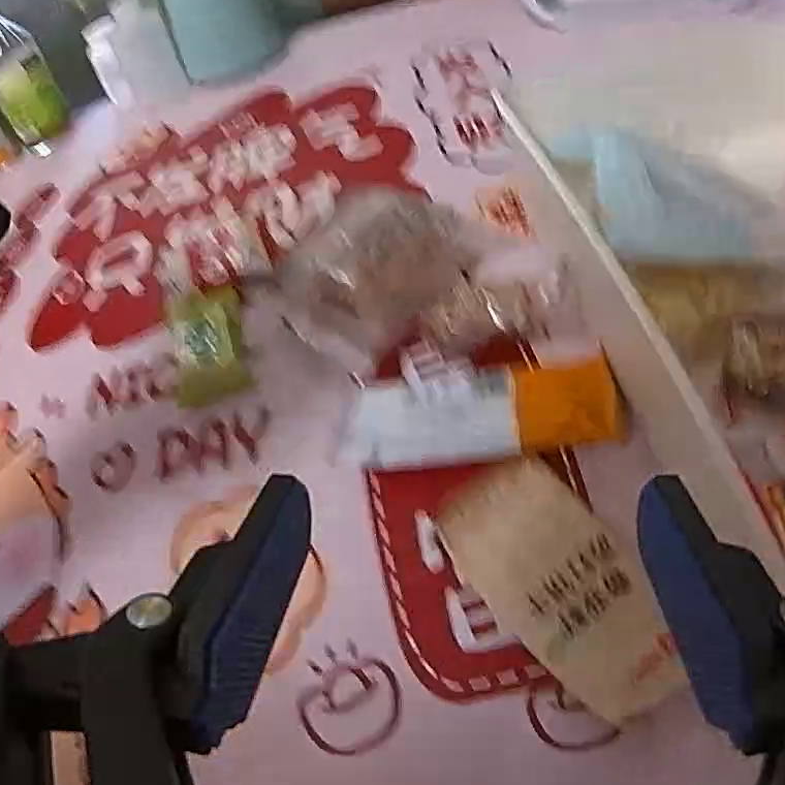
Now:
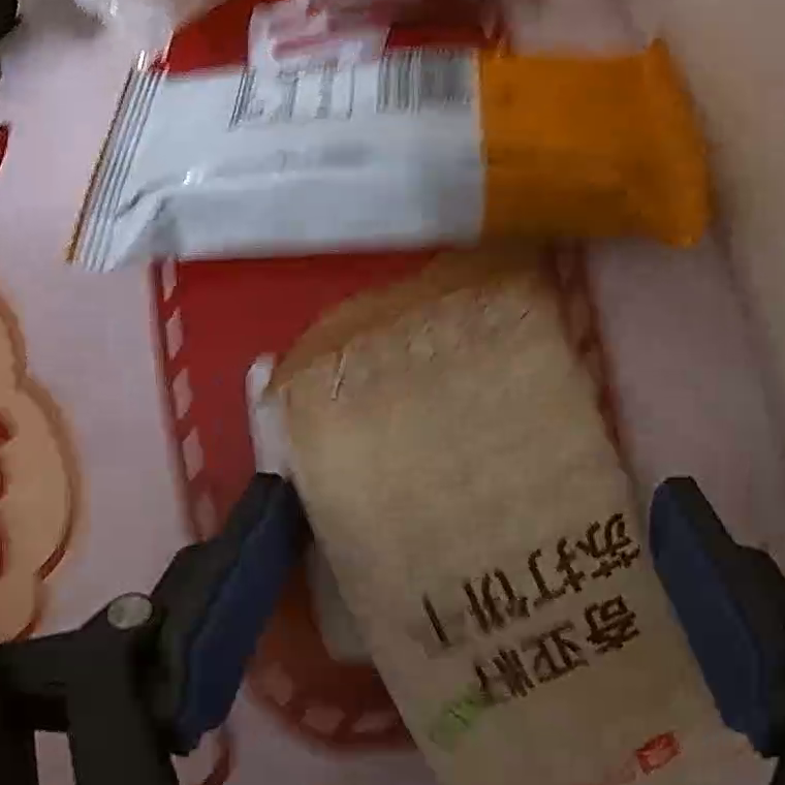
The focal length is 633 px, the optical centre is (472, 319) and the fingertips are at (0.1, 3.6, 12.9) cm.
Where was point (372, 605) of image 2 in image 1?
[503, 603]
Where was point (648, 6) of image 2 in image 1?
[595, 329]
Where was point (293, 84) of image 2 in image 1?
[430, 388]
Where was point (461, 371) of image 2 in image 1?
[516, 499]
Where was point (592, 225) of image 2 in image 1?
[569, 439]
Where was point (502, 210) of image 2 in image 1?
[526, 437]
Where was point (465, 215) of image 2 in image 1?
[510, 441]
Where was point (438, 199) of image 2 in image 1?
[498, 434]
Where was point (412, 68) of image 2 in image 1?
[483, 379]
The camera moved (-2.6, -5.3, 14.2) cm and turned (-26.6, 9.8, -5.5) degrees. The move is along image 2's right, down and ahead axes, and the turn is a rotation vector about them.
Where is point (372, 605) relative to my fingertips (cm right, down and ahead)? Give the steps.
Same point in image 1: (503, 603)
Lens distortion: too large to triangulate
Estimated depth ≈ 10.7 cm
Right of the camera ≈ -1.8 cm
Down from the camera ≈ 5.3 cm
From the fingertips = (right, down, depth) - fingertips = (-1.8, 5.3, 10.7) - (0.1, 3.6, 12.9) = (-1.9, 1.7, -2.2) cm
Would closing now pinch that exact spot? maybe
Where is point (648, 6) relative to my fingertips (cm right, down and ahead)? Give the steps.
Same point in image 1: (595, 329)
Lens distortion: too large to triangulate
Estimated depth ≈ 13.2 cm
Right of the camera ≈ 4.1 cm
Down from the camera ≈ -7.4 cm
From the fingertips = (right, down, depth) - fingertips = (4.1, -7.4, 13.2) - (0.1, 3.6, 12.9) = (4.0, -11.0, 0.3) cm
Would closing now pinch that exact spot? no
